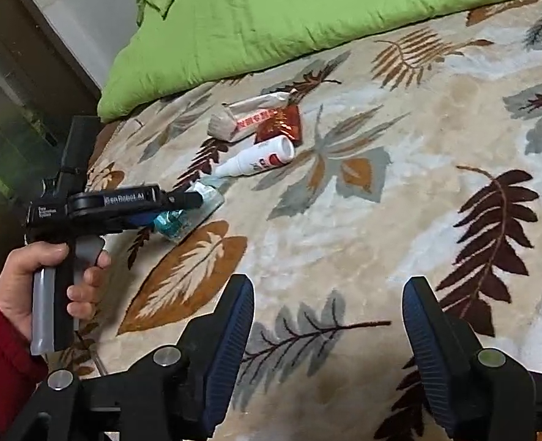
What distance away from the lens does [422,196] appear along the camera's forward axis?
265 millimetres

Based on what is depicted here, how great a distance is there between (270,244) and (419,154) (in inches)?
5.85

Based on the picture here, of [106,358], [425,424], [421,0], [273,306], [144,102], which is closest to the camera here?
[425,424]

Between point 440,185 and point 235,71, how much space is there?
48.6cm

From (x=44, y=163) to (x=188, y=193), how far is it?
3.334 feet

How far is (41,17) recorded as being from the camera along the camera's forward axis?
3.360 feet

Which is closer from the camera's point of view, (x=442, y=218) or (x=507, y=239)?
(x=507, y=239)

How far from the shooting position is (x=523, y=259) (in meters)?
0.186

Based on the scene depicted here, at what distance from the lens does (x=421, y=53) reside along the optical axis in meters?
0.399

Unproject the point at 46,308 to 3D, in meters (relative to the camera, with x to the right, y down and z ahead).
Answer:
(-0.202, 0.081, 0.285)

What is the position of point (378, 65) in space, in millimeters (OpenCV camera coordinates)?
(133, -197, 431)

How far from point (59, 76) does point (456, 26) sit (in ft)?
4.217

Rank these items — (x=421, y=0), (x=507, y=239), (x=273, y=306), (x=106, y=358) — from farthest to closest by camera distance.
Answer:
(x=421, y=0) > (x=106, y=358) > (x=273, y=306) > (x=507, y=239)

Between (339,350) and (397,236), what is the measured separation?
0.091m

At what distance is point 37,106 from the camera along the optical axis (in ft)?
3.505

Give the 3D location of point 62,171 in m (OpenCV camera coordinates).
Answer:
(-0.189, -0.039, 0.296)

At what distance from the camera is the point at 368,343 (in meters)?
0.217

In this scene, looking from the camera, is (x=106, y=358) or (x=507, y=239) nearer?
(x=507, y=239)

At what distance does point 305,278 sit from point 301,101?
0.271 m

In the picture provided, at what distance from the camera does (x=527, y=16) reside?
1.086 feet

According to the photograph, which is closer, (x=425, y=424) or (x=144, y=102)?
(x=425, y=424)

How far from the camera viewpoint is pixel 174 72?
27.36 inches

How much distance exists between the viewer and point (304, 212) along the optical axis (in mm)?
328
